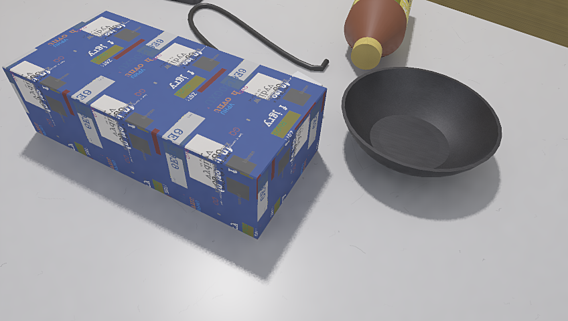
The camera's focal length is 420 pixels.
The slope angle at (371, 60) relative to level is 90 degrees.
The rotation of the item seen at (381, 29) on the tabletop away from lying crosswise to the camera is 73 degrees.
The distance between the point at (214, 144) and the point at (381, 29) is 24.5 cm.
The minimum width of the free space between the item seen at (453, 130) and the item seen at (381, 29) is 2.1 cm.
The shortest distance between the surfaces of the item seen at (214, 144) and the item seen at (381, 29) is 11.2 cm.
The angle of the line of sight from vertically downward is 43 degrees.
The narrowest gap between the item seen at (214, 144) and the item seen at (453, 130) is 1.8 cm.
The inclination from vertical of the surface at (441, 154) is 88 degrees.
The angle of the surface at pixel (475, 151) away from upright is 39 degrees.
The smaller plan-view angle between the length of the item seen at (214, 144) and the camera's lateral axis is 28 degrees.
